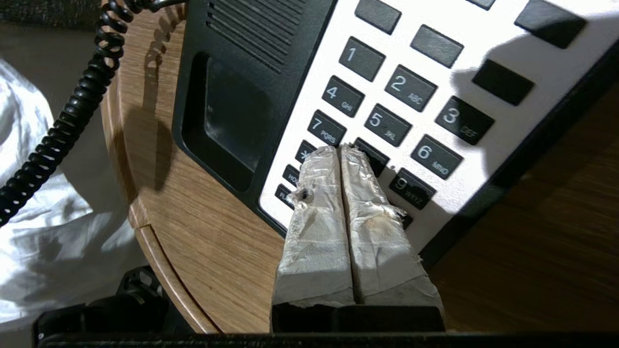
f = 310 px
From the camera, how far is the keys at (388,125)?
I'd say 4.4 inches.
